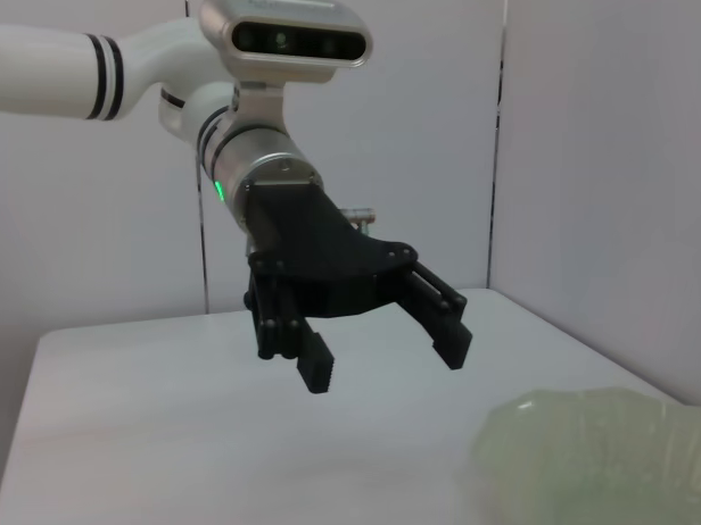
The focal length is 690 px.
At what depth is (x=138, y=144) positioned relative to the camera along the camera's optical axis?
801mm

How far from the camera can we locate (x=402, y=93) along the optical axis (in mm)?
870

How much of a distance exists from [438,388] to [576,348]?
19.7cm

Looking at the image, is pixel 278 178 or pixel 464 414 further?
pixel 464 414

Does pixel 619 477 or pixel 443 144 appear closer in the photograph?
pixel 619 477

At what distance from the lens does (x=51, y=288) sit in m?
0.819

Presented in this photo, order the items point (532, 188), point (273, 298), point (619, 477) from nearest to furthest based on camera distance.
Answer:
1. point (273, 298)
2. point (619, 477)
3. point (532, 188)

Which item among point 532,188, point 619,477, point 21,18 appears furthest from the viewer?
point 532,188

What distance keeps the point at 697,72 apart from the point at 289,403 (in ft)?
1.578

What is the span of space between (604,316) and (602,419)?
0.249 m

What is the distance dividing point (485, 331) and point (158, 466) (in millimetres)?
429

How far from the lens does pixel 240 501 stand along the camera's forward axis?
507mm

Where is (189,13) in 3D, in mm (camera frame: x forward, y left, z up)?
(776, 179, 279)

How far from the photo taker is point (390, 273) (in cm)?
34.3

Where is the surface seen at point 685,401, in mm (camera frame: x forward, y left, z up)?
(675, -326, -136)

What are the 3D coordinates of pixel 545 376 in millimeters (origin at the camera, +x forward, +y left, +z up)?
(715, -202, -119)

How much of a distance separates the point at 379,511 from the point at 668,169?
0.427 meters

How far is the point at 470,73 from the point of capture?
887mm

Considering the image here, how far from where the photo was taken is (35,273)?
80.9 cm

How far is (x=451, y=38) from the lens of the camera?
867 mm

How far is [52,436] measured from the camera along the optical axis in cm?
59.2

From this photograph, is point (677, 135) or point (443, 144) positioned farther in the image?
point (443, 144)

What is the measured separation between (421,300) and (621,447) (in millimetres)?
291
